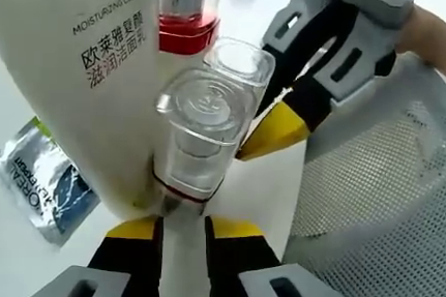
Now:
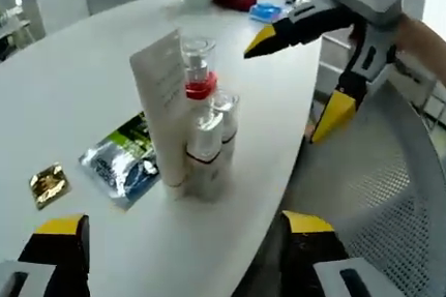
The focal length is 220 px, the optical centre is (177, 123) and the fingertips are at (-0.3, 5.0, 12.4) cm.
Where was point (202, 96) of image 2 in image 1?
[190, 49]
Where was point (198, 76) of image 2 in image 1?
[185, 2]
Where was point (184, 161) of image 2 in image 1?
[149, 185]
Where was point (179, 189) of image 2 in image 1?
[136, 213]
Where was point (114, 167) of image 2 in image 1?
[36, 173]
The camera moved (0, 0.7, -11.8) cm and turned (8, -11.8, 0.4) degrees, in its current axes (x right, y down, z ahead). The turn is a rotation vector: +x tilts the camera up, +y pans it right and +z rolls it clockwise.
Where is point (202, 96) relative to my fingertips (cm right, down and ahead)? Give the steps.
In image 1: (190, 49)
Lens distortion: small
Corrected for the turn = (190, 49) rotated by (-8, 11.8, -0.4) degrees = (235, 80)
Shift in x = 235 - 202 = 33 px
Pixels from centre = 235 - 177 = 58 px
Depth = (focal length * move right - pixels from centre * move ahead) / shift = (220 * 0 - 58 * (-11.8)) / 33 = (0 - (-684.4)) / 33 = 684.4 / 33 = 20.7 cm
Right of the camera = (x - centre x) * depth / focal length = (202 - 177) * 20.7 / 220 = 2.4 cm
Down from the camera = (y - centre y) * depth / focal length = (96 - 123) * 20.7 / 220 = -2.5 cm
Offset = (right, down, depth) - fingertips = (2.4, -2.5, 20.7) - (-0.3, 5.0, 12.4) = (2.7, -7.5, 8.3) cm
Would the fingertips close on that exact spot? no
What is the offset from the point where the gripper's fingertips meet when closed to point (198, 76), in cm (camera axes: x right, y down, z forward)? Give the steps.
In image 1: (185, 2)
Lens distortion: too large to triangulate
Depth by eye ~ 19.7 cm
Right of the camera ~ 1.9 cm
Down from the camera ~ -4.4 cm
Offset = (right, down, depth) - fingertips = (1.9, -4.4, 19.7) - (-0.3, 5.0, 12.4) = (2.2, -9.4, 7.3) cm
Would the fingertips close on that exact spot? no
